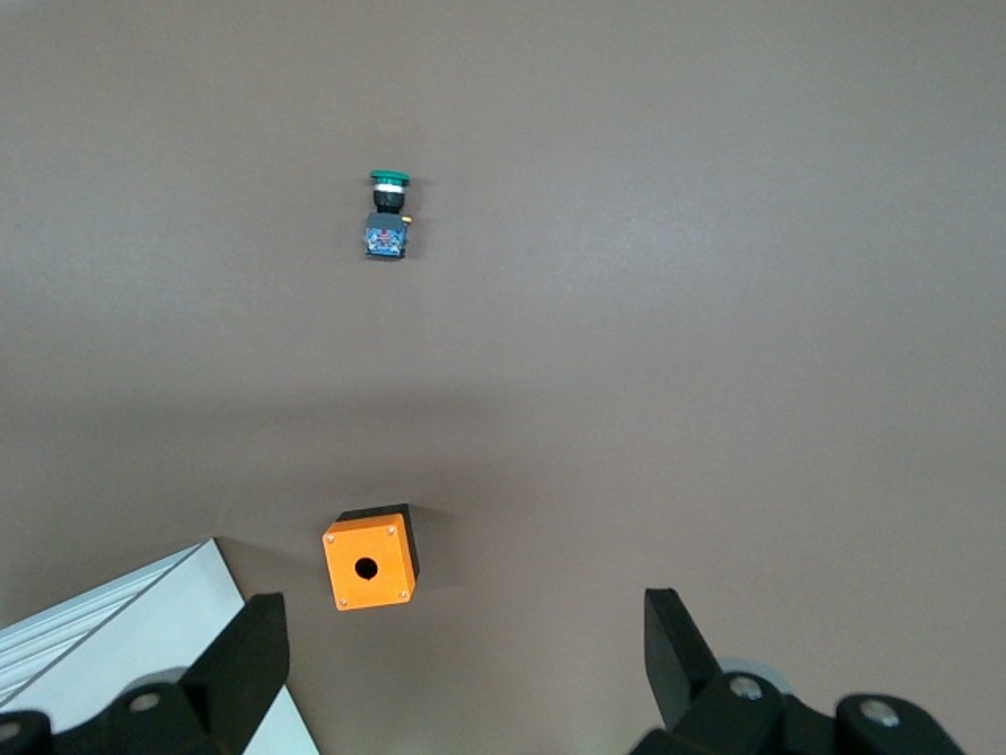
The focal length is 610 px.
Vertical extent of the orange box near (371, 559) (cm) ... 6.4
